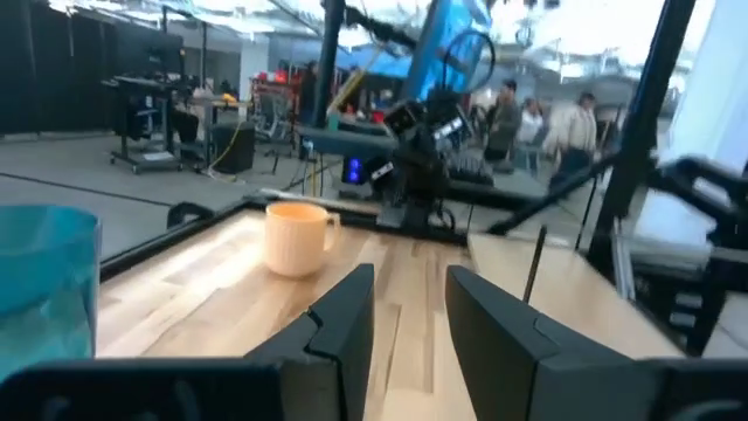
1. For alignment with the mug @ <297, 250>, would you move the gripper left or right?
left
2. Left of the end effector or right of it, where's the teal tumbler?
left
3. Would the teal tumbler remain out ahead of the end effector after it moves 23cm forward?
nope
